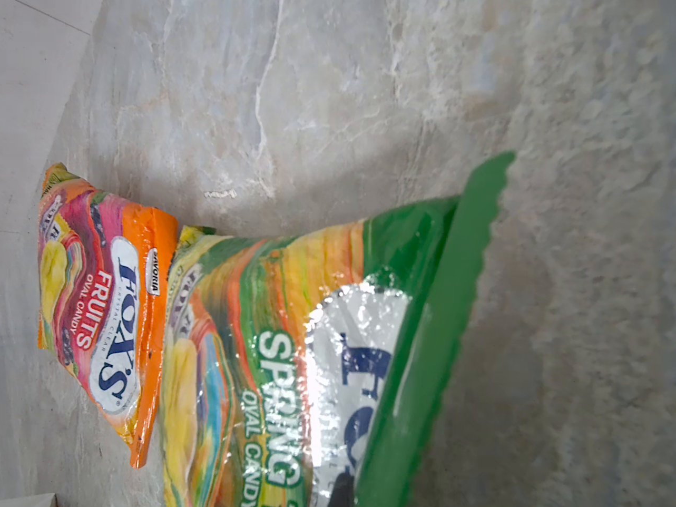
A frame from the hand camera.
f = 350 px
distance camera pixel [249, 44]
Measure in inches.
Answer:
6.5 in
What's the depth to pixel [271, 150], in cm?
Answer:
15.5 cm
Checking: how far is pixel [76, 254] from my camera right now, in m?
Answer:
0.232 m
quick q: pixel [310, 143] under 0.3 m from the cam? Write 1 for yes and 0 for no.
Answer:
1
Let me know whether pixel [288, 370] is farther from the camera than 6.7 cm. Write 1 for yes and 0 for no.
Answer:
1
